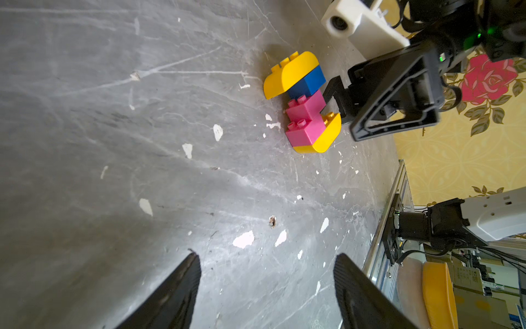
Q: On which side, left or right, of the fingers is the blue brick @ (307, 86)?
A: right
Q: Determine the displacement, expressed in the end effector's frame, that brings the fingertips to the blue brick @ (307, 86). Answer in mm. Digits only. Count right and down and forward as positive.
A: (45, -65, 139)
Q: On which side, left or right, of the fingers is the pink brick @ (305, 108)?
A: right
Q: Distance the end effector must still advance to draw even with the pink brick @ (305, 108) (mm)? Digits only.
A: 132
